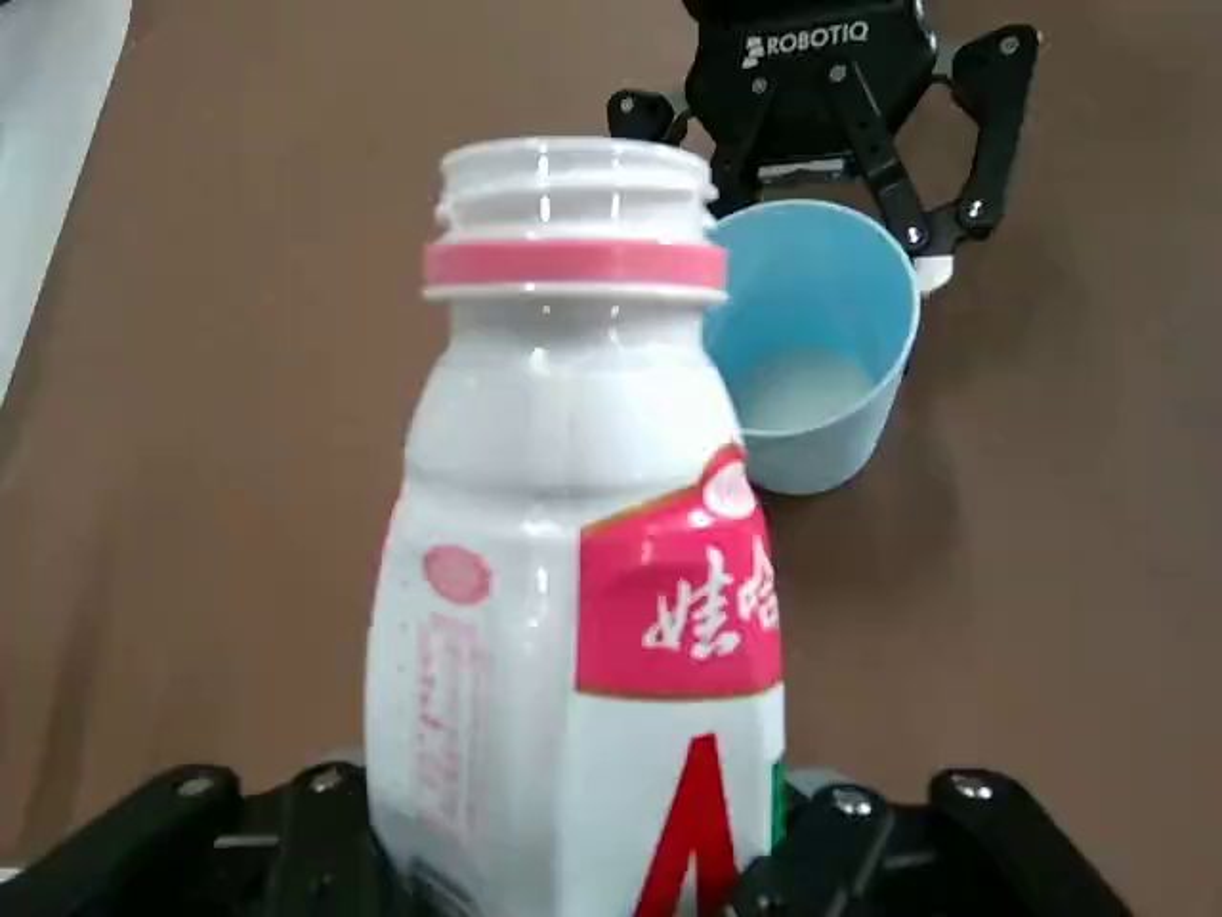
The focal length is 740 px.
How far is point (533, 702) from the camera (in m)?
0.085
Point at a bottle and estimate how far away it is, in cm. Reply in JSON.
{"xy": [577, 633], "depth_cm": 8.4}
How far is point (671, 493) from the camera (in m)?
0.087
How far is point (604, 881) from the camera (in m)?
0.088
